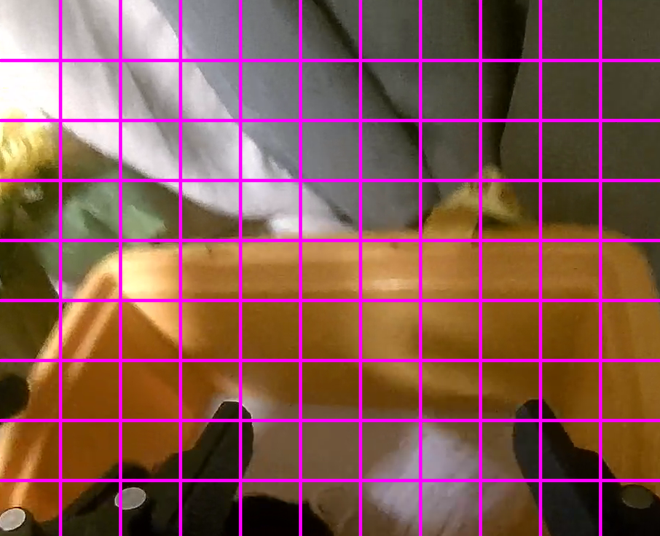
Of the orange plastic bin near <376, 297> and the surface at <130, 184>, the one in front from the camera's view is the orange plastic bin near <376, 297>.
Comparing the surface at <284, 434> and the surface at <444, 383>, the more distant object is the surface at <284, 434>.
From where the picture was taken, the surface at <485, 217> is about 18.0 cm away.
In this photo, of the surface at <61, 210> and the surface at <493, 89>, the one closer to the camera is the surface at <493, 89>.
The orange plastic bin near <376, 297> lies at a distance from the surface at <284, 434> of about 13.9 cm.
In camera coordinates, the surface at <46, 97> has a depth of 24.7 cm.
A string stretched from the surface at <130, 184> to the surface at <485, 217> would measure 22.8 cm.
